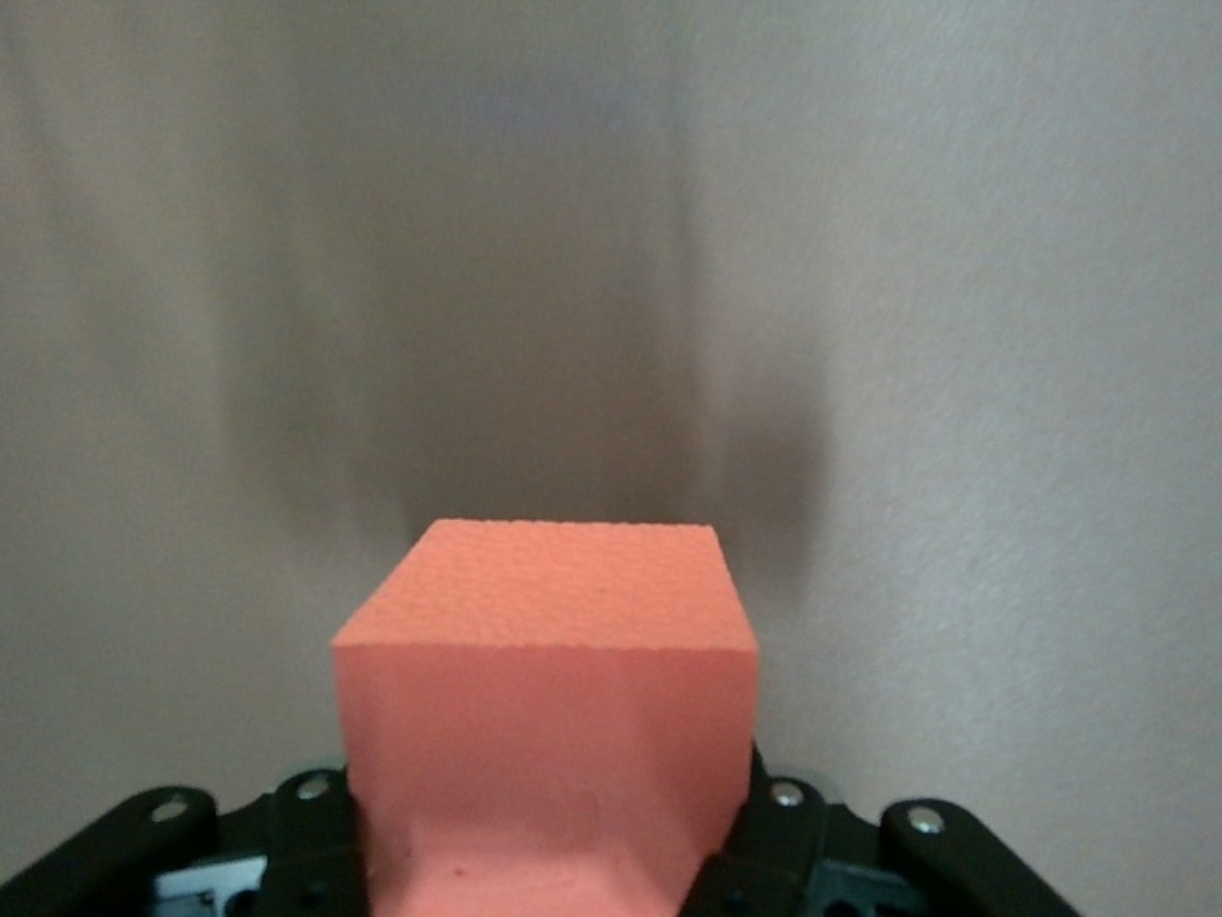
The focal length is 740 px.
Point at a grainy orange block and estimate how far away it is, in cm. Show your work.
Pixel: (545, 679)
Edges: (340, 718), (753, 718)
Apparent size = 753 − 340 = 413 px
Actual size ≈ 5.8 cm
Depth = focal length × actual size / apparent size = 740 × 5.8 / 413 = 10.4 cm
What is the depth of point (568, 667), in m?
0.100
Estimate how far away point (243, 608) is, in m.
0.207
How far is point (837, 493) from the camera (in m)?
0.167
